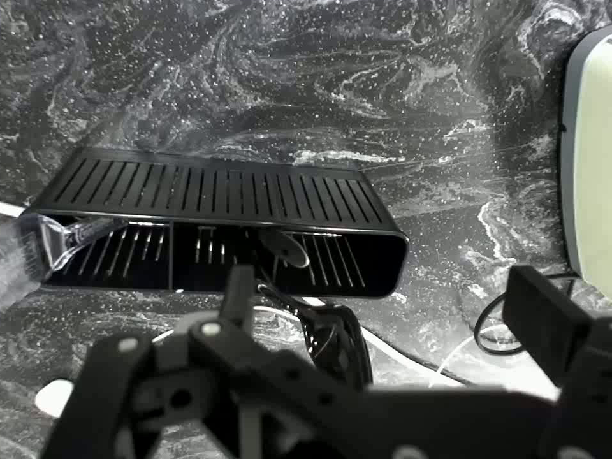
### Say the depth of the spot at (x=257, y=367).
9.3 cm

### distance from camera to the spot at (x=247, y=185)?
36.3 cm

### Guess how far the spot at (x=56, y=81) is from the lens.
34.9 cm

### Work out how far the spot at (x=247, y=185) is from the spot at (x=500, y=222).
26.6 cm

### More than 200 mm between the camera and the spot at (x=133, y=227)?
yes

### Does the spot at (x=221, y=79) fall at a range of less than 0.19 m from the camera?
no

